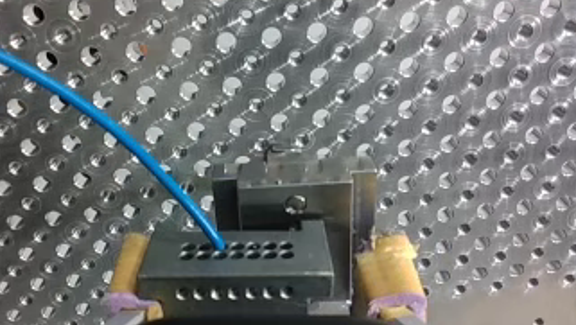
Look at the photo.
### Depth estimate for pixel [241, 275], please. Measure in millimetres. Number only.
108

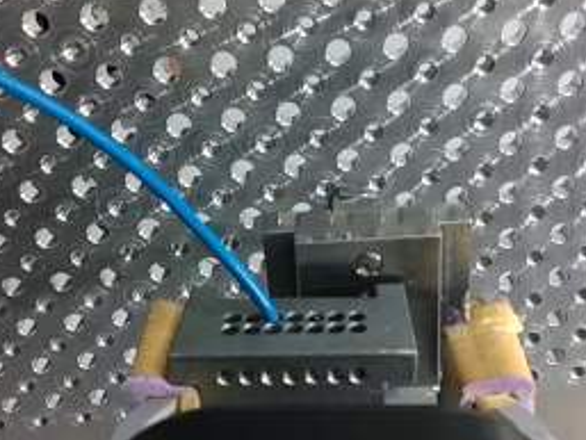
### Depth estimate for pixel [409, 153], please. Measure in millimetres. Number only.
249

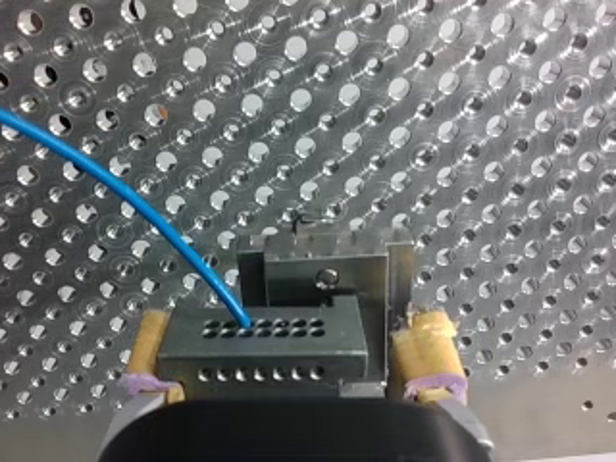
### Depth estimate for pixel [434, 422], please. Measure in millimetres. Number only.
78

